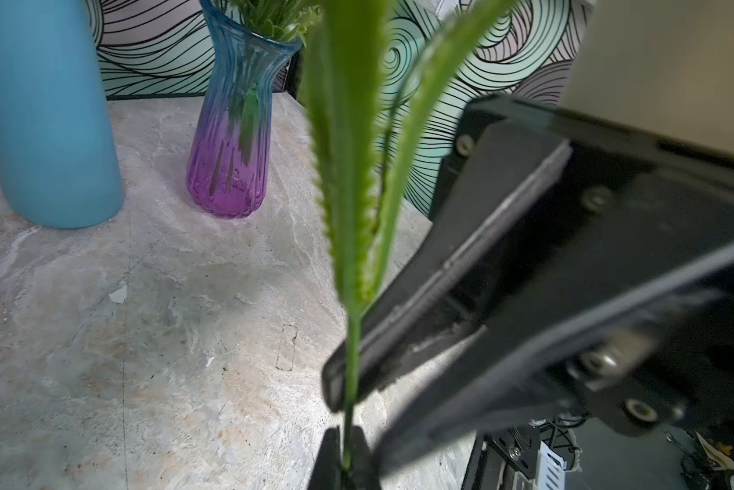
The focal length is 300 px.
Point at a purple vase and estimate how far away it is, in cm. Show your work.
Location: (230, 149)
Edges: (235, 217), (250, 30)
Apparent size = √((250 - 235)² + (217 - 30)²) = 188 px
Physical size ≈ 21.2 cm
Distance from the camera = focal length · physical size / apparent size = 300 · 21.2 / 188 = 33.8 cm
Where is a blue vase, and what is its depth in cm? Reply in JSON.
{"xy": [22, 42], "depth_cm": 20.8}
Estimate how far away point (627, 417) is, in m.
0.082
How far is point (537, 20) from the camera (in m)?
0.494
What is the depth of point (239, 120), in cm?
33.9
